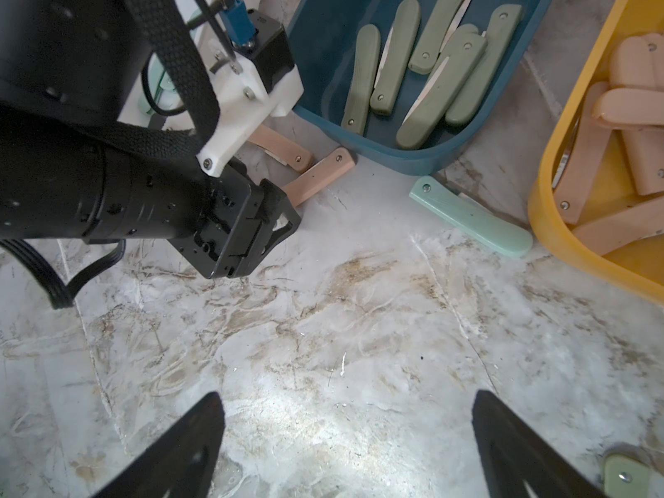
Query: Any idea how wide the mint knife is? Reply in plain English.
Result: 2.3 cm
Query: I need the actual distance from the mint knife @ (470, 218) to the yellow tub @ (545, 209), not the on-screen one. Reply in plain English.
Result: The distance is about 6.6 cm.
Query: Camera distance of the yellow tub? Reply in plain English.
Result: It's about 15.2 cm away.
